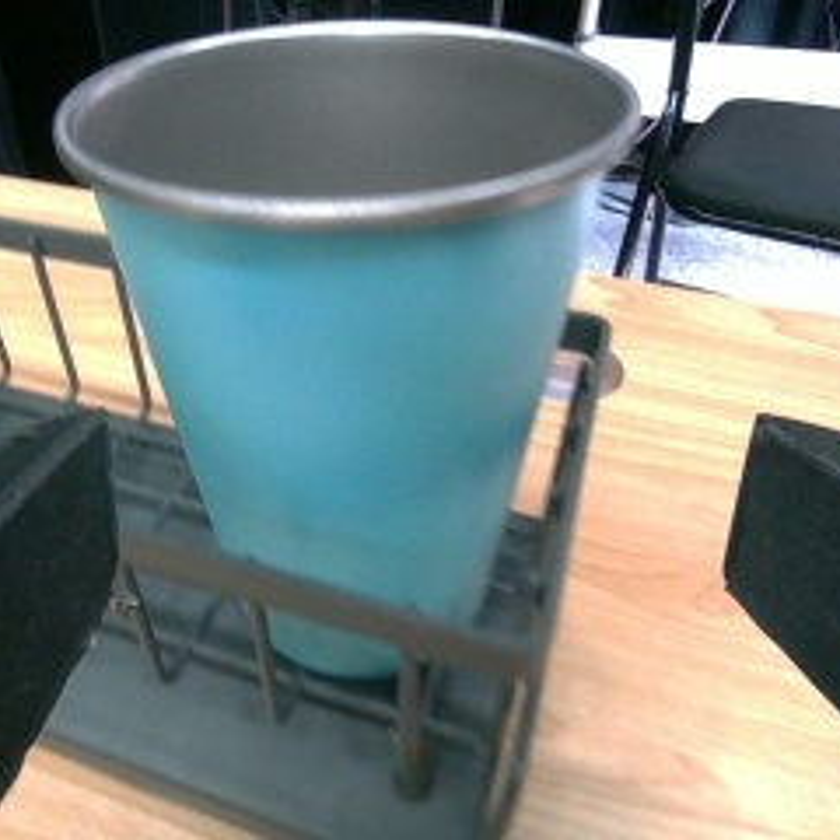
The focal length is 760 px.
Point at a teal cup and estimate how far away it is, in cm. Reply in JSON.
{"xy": [344, 169], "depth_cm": 15.6}
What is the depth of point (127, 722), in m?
0.188
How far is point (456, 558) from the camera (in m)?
0.138
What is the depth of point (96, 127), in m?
0.117
